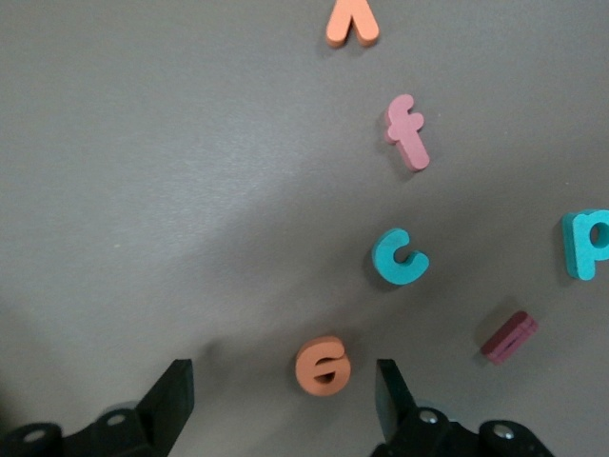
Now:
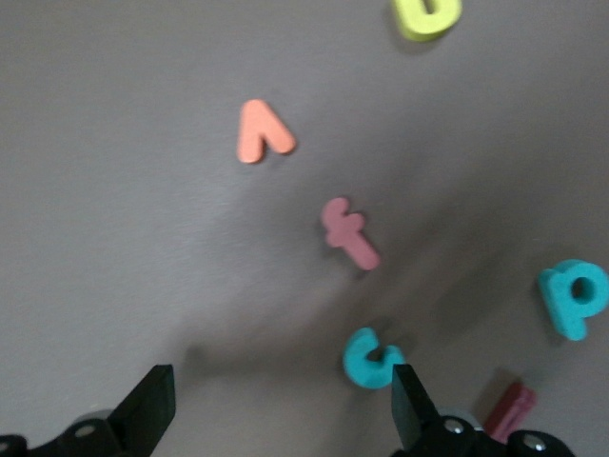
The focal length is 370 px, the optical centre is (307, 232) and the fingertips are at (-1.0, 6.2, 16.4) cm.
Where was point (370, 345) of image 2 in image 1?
[402, 240]
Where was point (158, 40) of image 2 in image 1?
out of view
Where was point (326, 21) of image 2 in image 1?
out of view
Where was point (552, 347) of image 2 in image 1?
[561, 287]
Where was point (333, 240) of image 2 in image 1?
[391, 134]
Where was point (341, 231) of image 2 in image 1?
[400, 127]
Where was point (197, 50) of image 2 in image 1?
out of view
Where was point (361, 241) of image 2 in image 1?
[416, 140]
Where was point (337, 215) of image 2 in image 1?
[400, 111]
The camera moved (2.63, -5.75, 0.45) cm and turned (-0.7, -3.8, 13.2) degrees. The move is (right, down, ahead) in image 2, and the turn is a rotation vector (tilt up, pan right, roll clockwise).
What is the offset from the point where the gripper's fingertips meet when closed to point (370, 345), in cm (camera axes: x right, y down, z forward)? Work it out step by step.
Same point in image 1: (402, 240)
Lens distortion: small
With the camera's turn undone = (402, 240) rotated by (0.7, 3.8, -13.2) degrees = (427, 210)
Disparity in y = 210 - 345 = -135 px
Pixels from centre = 210 - 232 = -22 px
Depth = (focal length · move down - pixels from centre · move ahead) / disparity = (370 · (-5.75) - (-22) · 0.45) / (-135) = (-2127.5 - (-9.9)) / (-135) = -2117.6 / (-135) = 15.7 cm
Right of the camera = (x - centre x) · depth / focal length = (370 - 307) · 15.7 / 370 = 2.7 cm
Down from the camera = (y - centre y) · depth / focal length = (345 - 232) · 15.7 / 370 = 4.8 cm
From the fingertips = (right, down, depth) - fingertips = (2.7, 4.8, 15.7) - (-1.0, 6.2, 16.4) = (3.7, -1.4, -0.7) cm
Between the fingers? maybe
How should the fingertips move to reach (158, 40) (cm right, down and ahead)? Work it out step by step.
Same point in image 1: out of view, so can't triangulate
Estimated depth ≈ 15.4 cm
Right of the camera = (x - centre x) · depth / focal length = (158 - 307) · 15.4 / 370 = -6.2 cm
Down from the camera = (y - centre y) · depth / focal length = (40 - 232) · 15.4 / 370 = -8.0 cm
From the fingertips = (right, down, depth) - fingertips = (-6.2, -8.0, 15.4) - (-1.0, 6.2, 16.4) = (-5.2, -14.2, -1.0) cm
Between the fingers? no
